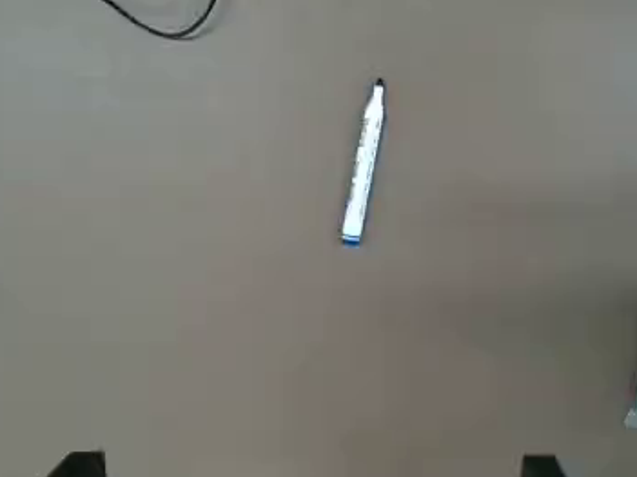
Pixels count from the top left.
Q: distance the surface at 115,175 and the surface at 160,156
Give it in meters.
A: 0.041
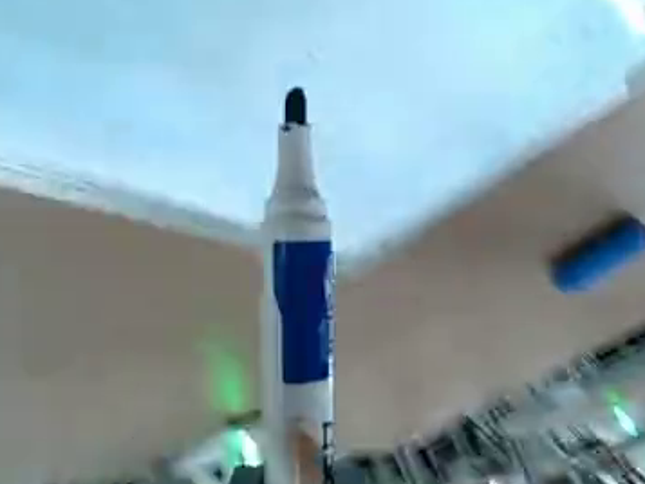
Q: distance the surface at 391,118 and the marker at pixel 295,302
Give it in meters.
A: 0.302
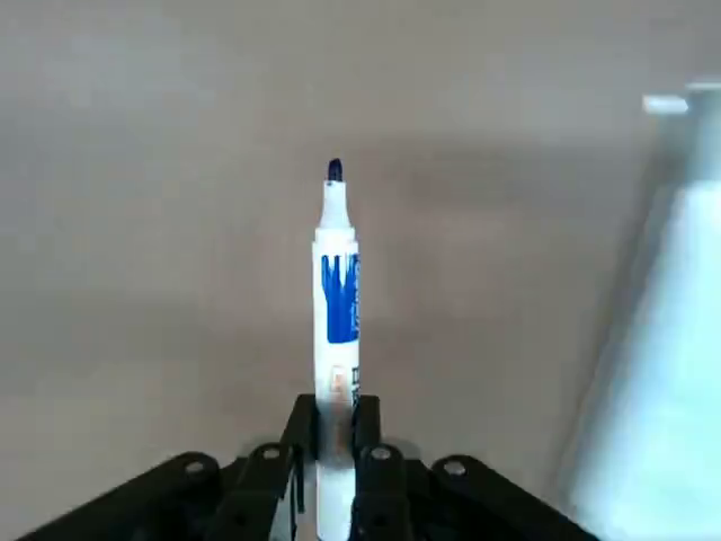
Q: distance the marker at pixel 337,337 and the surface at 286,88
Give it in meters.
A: 0.125
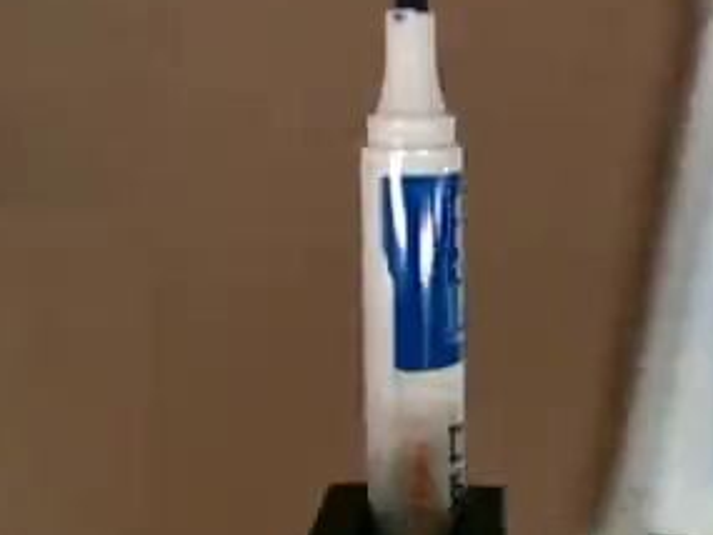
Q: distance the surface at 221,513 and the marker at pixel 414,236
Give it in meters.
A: 0.351
